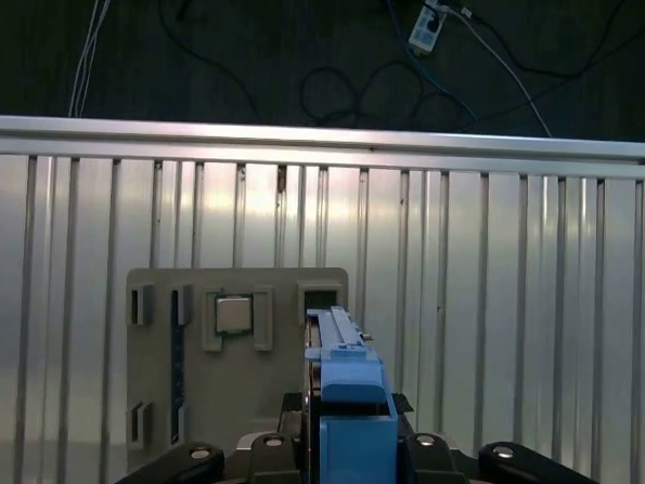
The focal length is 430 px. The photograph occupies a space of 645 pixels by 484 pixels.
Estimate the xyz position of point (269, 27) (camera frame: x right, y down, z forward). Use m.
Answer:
(-0.159, -0.640, 1.279)

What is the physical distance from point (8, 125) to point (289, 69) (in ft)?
3.230

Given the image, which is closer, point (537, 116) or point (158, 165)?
point (158, 165)

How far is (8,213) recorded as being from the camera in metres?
0.402

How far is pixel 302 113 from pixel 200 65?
1.105ft

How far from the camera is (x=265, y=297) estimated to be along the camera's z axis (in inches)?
15.74

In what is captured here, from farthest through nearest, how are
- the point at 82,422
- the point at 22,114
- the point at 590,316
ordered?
the point at 22,114
the point at 590,316
the point at 82,422

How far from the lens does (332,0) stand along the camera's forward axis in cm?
128.8

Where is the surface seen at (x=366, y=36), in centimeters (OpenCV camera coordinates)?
(13.3, -61.7, 129.2)

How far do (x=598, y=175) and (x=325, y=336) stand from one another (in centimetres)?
39.6

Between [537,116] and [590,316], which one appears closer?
[590,316]

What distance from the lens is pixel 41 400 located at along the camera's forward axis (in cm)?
39.8

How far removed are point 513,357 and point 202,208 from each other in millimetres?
338

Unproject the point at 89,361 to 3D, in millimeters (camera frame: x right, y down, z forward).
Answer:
(-222, 114, 400)

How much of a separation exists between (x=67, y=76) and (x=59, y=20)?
0.174 m

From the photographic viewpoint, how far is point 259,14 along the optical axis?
1.278 meters

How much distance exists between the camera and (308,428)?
0.124 metres

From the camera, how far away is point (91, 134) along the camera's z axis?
410mm

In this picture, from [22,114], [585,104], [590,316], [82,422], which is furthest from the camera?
[585,104]

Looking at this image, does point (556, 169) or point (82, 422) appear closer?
point (82, 422)

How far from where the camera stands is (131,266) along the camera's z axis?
40.6cm

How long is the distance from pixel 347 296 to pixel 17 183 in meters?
0.334

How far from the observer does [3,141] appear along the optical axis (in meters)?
0.404
